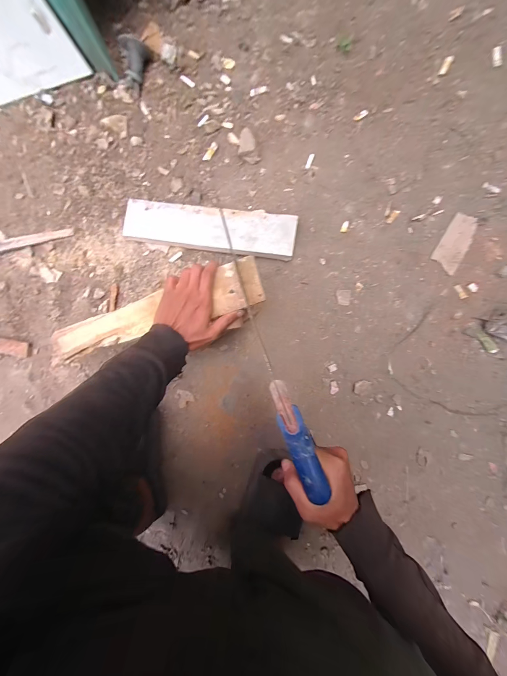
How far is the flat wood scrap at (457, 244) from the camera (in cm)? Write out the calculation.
Edge pixels: (475, 217), (444, 270)
True span: about 11.7 cm
Span in pixels = sqrt((475 - 444)^2 + (270 - 217)^2) = 61 px
Focal length: about 250 px
Depth = focal length * true span / span in pixels = 250 * 11.7 / 61 = 48.0 cm
